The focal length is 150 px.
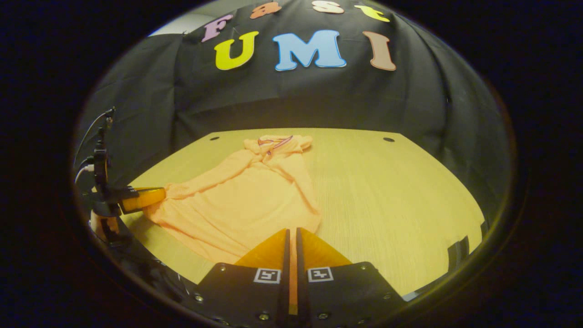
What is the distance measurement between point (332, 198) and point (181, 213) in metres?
0.30

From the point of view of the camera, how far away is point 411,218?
180mm

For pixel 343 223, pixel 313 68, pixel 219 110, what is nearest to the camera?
pixel 343 223

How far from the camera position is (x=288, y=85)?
62.1 cm

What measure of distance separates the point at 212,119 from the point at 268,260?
3.173 feet

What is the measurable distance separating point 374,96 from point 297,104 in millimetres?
393

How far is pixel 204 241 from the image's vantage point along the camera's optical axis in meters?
0.17

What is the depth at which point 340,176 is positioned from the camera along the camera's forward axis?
1.035 ft

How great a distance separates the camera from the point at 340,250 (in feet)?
0.53

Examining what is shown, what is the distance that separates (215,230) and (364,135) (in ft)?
2.11

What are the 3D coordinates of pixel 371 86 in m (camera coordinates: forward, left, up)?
(0.522, -0.381, 0.443)

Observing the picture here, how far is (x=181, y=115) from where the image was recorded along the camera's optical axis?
0.79 m

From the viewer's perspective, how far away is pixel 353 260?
0.469 feet

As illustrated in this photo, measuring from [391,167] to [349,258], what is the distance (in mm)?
298

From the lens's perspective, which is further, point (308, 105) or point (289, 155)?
point (308, 105)

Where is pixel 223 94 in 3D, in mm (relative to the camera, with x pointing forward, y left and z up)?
(692, 413, 494)

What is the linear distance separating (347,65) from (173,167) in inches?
35.84

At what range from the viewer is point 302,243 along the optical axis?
0.11 meters

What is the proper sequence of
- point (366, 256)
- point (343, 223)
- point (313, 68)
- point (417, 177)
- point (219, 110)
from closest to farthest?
point (366, 256), point (343, 223), point (417, 177), point (313, 68), point (219, 110)

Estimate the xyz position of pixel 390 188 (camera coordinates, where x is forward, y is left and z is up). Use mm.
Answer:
(260, -208, -50)

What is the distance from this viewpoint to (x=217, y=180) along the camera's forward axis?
0.32 meters

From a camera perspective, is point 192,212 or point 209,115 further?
point 209,115

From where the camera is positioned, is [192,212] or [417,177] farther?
[417,177]
